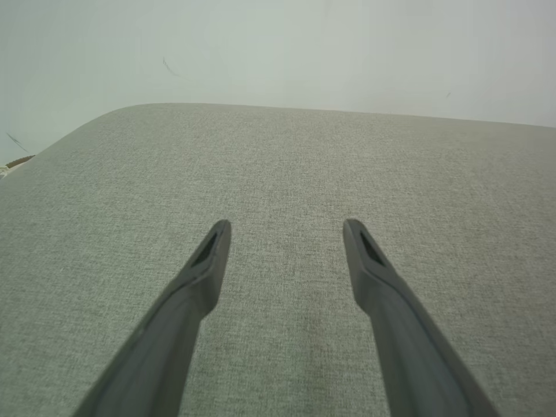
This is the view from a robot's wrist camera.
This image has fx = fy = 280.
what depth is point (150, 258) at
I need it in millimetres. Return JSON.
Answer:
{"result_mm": 184}
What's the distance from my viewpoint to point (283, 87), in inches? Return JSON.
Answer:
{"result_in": 22.4}
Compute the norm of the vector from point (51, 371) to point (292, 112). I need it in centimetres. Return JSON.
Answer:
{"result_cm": 35.9}
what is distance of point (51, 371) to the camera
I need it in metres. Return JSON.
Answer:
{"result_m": 0.137}
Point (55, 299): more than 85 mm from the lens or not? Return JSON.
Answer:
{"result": true}
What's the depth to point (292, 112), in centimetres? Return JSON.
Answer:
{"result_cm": 39.0}
